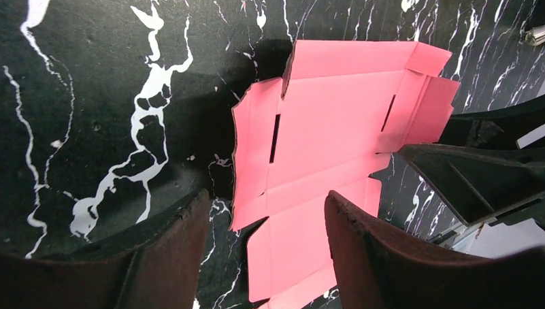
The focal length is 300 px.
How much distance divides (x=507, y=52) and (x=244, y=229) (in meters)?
0.418

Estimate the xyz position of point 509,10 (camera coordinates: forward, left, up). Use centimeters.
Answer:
(33.9, -27.2, 16.6)

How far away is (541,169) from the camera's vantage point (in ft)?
0.654

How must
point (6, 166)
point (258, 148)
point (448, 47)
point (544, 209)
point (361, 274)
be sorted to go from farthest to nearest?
point (448, 47)
point (544, 209)
point (258, 148)
point (6, 166)
point (361, 274)

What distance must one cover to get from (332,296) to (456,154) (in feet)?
0.706

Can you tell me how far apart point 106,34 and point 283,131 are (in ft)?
0.349

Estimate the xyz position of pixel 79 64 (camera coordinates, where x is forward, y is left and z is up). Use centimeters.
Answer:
(11.4, 7.5, 3.5)

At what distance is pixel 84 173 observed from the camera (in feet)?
0.425

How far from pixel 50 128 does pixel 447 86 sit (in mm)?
264

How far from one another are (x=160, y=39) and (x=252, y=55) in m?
0.049

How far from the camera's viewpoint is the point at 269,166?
19.3 cm

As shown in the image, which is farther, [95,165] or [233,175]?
[233,175]

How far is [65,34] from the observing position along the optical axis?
0.354ft

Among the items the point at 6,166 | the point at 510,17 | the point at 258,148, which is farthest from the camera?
the point at 510,17

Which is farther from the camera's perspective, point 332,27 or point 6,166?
point 332,27

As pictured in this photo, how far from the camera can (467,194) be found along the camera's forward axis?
0.234m

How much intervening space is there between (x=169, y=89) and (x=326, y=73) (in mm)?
95

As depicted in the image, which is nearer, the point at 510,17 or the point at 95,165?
the point at 95,165

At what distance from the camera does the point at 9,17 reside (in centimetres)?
9.8

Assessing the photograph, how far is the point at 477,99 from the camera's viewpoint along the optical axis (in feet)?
1.266

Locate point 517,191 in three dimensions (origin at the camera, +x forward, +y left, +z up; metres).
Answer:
(0.214, -0.179, -0.027)

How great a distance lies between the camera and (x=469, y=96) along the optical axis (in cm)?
36.4

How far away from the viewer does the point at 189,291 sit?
112 mm
